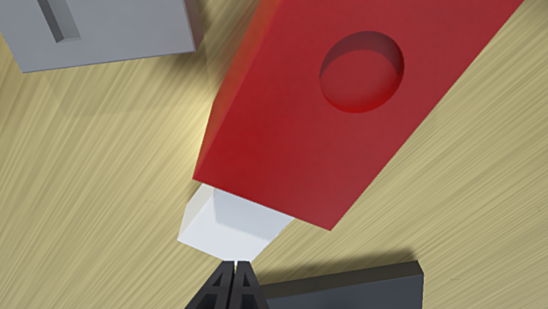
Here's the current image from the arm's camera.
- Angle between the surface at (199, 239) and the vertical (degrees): 90°
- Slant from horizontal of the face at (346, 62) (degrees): 0°
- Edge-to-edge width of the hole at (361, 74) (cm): 1.9 centimetres
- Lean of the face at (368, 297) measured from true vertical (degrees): 90°
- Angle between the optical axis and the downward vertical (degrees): 33°
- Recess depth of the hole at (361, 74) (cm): 0.3 centimetres
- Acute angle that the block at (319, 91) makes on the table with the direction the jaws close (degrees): 63°
